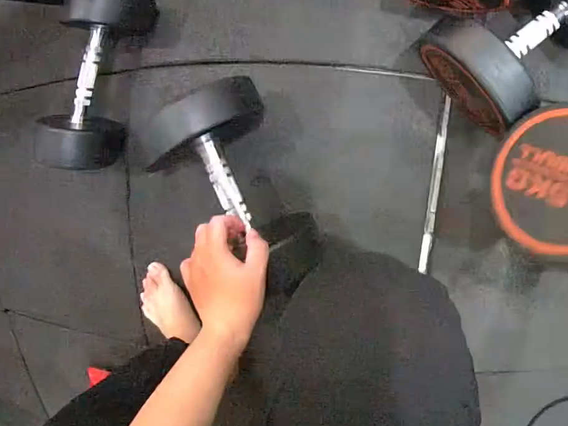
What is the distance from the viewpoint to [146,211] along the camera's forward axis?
2.103 ft

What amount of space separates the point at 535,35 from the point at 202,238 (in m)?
0.481

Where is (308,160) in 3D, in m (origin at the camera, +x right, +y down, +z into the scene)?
(0.034, -0.076, 0.558)

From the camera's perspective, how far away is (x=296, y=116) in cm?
56.1

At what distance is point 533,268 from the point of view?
1.753 feet

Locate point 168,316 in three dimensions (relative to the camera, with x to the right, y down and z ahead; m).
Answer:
(-0.205, 0.166, 0.621)

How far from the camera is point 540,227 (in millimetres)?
298

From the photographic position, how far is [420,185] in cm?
53.1

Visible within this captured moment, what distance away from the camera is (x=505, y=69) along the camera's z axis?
0.330 metres

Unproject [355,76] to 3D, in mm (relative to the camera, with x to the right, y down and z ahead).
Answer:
(94, -202, 534)

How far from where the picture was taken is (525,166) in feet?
1.064

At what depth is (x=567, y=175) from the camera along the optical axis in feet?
0.941

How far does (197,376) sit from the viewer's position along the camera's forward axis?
343mm
